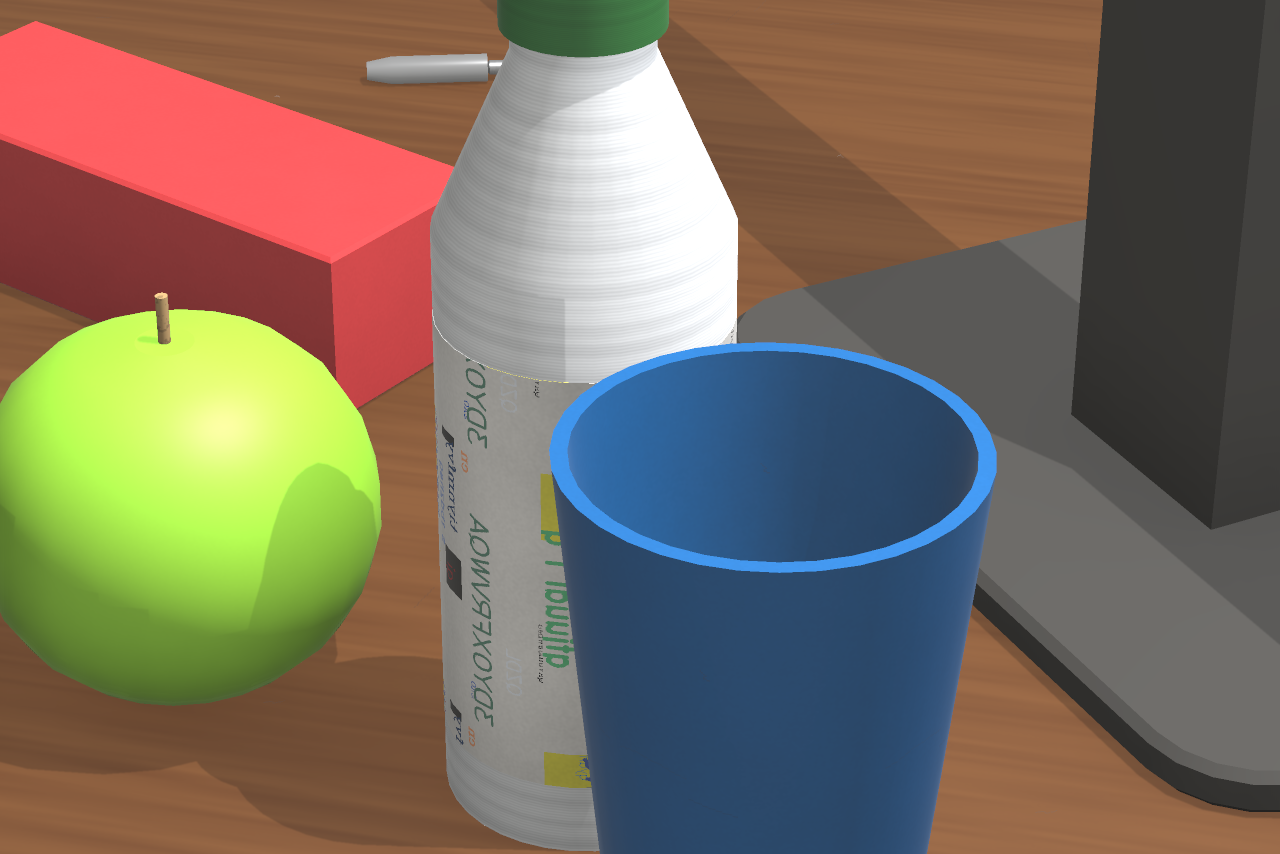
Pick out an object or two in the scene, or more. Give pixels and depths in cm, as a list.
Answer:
- plug (432,69): 95.4 cm

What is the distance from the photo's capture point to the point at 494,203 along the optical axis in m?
0.602

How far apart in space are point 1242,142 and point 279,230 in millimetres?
224

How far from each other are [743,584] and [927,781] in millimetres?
65

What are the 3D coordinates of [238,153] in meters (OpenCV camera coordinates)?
(-0.096, -0.065, 0.823)

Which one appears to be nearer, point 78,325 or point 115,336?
point 115,336

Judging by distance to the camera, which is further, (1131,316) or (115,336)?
(1131,316)

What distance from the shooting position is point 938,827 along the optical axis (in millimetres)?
666

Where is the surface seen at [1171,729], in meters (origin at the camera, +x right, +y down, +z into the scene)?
(0.104, 0.059, 0.677)

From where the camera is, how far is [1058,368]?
801 millimetres

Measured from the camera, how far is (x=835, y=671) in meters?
0.550

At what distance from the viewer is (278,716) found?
697 millimetres

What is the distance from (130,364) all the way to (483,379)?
9.0 centimetres

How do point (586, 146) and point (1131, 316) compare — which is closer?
point (586, 146)

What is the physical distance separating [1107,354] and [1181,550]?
5.3 centimetres

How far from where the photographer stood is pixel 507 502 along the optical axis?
24.55 inches

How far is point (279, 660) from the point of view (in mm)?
679

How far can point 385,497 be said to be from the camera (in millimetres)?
770
